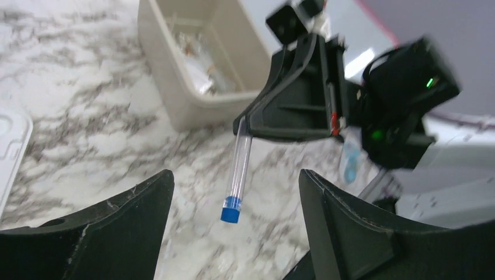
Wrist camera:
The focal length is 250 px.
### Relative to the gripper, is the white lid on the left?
Yes.

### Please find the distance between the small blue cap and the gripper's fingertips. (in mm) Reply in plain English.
Around 38 mm, I'd say.

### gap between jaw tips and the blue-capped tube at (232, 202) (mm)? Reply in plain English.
Around 30 mm, I'd say.

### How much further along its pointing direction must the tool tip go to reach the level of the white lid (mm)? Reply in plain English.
Roughly 167 mm.

